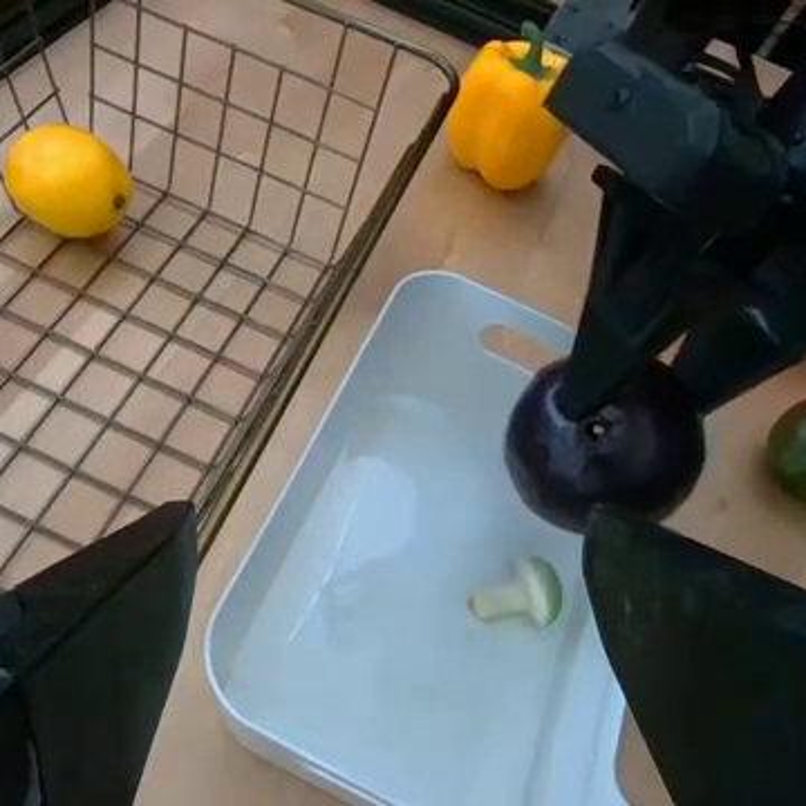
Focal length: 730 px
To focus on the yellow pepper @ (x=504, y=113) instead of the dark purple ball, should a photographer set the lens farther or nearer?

farther

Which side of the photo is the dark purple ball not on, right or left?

left

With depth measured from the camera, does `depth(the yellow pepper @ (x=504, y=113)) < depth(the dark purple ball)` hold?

no

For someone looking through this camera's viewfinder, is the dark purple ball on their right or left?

right

